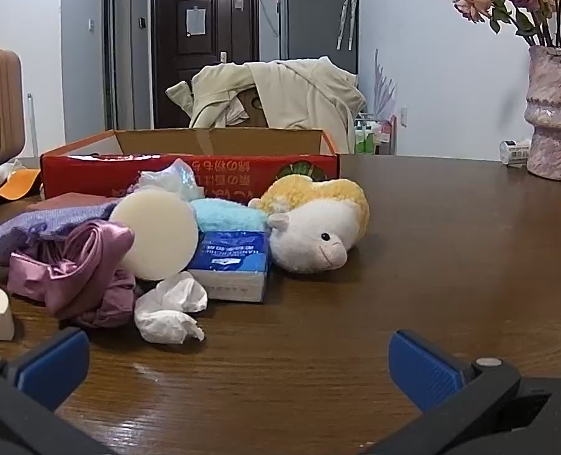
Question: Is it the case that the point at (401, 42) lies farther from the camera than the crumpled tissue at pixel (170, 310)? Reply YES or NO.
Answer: YES

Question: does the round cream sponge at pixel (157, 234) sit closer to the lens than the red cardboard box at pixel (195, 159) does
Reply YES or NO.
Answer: YES

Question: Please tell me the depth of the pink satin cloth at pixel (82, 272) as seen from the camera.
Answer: around 23.3 centimeters

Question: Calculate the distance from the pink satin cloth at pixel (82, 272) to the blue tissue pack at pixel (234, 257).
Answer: around 11.0 centimeters

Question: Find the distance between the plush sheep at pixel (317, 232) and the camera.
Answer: around 33.9 centimeters

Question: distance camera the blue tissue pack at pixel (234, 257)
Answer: around 31.4 centimeters

